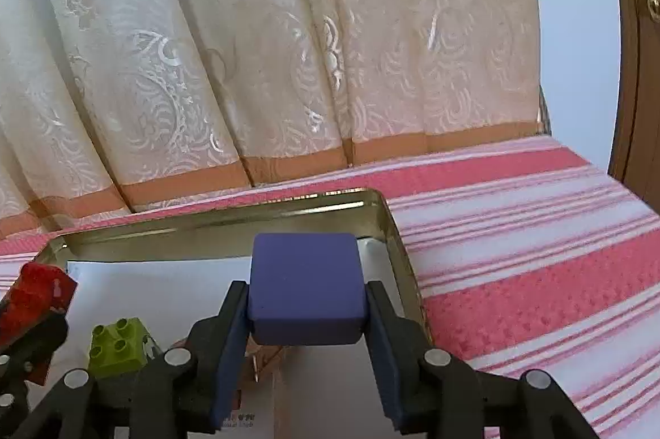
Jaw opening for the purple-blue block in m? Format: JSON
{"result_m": 0.038}
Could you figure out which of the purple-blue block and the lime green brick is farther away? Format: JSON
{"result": "lime green brick"}
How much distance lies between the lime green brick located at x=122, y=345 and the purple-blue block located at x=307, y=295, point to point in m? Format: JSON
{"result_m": 0.111}
